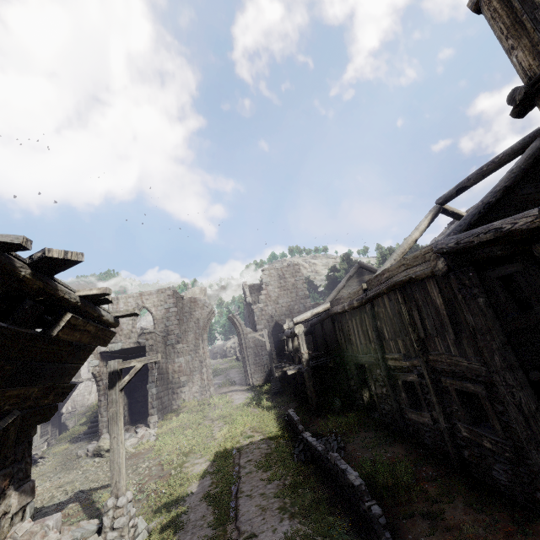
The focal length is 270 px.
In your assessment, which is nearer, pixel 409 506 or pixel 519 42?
pixel 519 42

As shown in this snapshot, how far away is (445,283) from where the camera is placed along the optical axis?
689 centimetres

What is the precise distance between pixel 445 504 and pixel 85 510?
11.5 meters

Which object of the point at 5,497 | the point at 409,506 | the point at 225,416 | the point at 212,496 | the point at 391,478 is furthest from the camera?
the point at 225,416

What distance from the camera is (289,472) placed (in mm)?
8844

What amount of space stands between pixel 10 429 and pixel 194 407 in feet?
58.3

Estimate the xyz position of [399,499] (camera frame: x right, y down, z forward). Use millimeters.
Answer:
(3204, 5688, 6680)

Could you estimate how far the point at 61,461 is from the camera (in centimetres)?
1642

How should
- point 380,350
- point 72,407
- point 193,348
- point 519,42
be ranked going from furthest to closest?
point 72,407
point 193,348
point 380,350
point 519,42

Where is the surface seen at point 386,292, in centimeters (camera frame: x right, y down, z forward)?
(414, 80, 963)

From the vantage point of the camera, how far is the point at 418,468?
775 centimetres

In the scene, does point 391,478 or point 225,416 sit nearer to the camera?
point 391,478

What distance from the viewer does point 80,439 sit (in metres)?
21.3

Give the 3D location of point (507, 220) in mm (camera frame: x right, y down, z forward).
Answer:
(4522, -940, 5141)

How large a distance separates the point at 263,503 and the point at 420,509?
4007 mm

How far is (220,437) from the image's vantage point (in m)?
13.5

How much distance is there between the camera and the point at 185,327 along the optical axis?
25.5 metres

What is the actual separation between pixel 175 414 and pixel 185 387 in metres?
2.90

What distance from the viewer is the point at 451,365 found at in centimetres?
704

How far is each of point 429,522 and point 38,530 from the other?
322 inches

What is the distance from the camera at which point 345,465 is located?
7.06 m

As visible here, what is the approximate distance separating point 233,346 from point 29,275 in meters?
62.2

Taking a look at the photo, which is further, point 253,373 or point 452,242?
point 253,373
